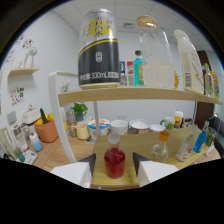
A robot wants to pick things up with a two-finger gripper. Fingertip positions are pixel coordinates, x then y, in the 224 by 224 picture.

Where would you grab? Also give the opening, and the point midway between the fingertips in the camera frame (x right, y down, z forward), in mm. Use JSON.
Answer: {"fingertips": [[99, 155], [127, 147]], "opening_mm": 48, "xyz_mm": [4, 60, 126]}

